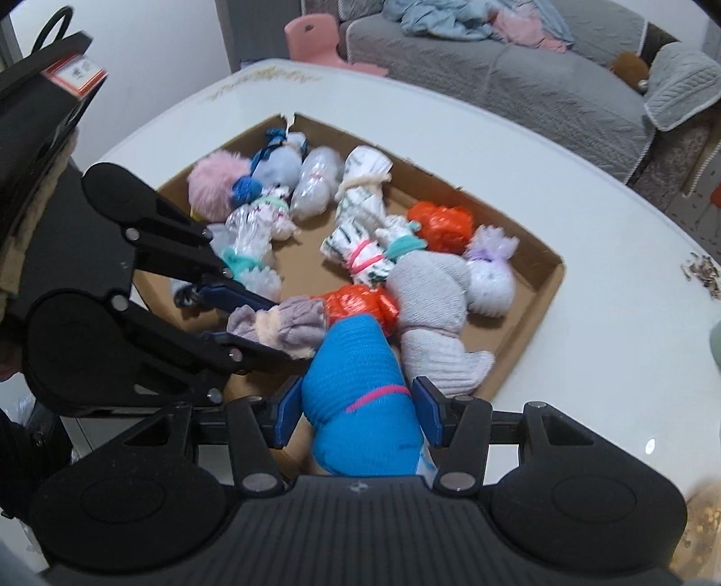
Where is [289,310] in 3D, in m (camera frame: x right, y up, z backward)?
(-0.034, -0.002, -0.166)

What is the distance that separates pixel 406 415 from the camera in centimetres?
11.5

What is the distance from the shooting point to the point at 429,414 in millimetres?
102

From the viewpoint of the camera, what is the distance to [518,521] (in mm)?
42

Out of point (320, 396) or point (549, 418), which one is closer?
point (549, 418)

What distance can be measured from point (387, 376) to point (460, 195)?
0.167 meters

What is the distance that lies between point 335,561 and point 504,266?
205 mm

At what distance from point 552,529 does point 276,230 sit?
0.766ft

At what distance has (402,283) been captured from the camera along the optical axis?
0.607 feet

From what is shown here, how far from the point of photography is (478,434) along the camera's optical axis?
74 mm

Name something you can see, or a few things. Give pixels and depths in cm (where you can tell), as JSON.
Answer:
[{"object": "box", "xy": [549, 275], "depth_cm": 21.1}, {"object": "grey sofa", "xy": [517, 76]}, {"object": "white round table", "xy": [608, 252]}]

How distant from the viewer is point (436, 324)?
0.176m

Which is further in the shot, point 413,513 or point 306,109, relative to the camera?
point 306,109

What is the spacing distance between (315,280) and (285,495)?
0.188 meters

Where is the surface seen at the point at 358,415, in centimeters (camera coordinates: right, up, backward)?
(0.0, -3.8, -11.2)

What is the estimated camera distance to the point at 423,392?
112mm

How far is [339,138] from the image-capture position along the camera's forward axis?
0.264 meters

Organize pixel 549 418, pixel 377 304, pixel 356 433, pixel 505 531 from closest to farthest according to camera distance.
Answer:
pixel 505 531, pixel 549 418, pixel 356 433, pixel 377 304
